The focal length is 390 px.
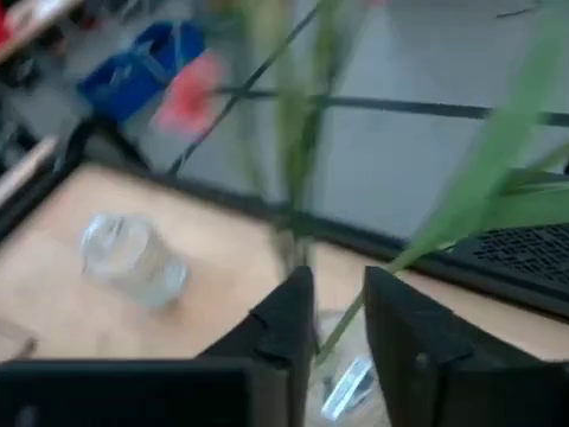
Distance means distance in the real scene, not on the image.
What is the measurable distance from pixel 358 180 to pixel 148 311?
1.250m

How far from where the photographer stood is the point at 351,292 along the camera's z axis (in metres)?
0.331

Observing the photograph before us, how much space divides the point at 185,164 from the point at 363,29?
4.316 ft

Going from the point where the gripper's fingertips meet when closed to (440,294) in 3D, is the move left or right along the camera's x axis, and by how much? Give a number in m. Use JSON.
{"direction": "right", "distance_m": 0.109}

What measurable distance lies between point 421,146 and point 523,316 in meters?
1.374

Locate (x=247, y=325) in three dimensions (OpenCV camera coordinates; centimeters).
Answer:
(-0.7, 2.0, 6.9)

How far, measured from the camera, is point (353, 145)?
1695mm

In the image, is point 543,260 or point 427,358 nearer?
point 427,358

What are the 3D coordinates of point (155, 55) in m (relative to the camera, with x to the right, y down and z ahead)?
(-0.968, -1.193, 2.918)

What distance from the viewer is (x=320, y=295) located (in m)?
0.339

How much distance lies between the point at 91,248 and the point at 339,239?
22.1 centimetres

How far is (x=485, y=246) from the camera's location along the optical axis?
30.5 cm

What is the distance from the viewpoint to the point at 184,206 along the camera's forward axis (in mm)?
486

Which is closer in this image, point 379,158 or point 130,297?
point 130,297

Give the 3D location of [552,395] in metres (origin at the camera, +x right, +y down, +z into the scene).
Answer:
(0.026, 0.018, 0.035)

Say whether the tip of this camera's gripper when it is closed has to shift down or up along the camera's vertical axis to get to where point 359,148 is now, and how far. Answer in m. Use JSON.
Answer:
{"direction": "up", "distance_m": 0.302}

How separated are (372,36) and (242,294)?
2182 mm

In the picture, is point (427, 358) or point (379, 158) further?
point (379, 158)

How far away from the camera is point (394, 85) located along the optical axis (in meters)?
1.830

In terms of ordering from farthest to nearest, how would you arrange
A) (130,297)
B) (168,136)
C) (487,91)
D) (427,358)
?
(168,136) > (487,91) > (130,297) > (427,358)

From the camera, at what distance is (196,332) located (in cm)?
36.8

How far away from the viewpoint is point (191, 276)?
41.3cm

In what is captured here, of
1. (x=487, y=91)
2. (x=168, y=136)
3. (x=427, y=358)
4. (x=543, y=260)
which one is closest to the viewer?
(x=427, y=358)

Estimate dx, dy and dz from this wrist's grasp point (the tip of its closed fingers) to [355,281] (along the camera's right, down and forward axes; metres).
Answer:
(0.048, 0.041, 0.227)

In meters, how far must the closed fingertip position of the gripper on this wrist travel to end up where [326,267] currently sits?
0.249

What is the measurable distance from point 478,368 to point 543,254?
0.942 feet

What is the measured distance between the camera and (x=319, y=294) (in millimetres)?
340
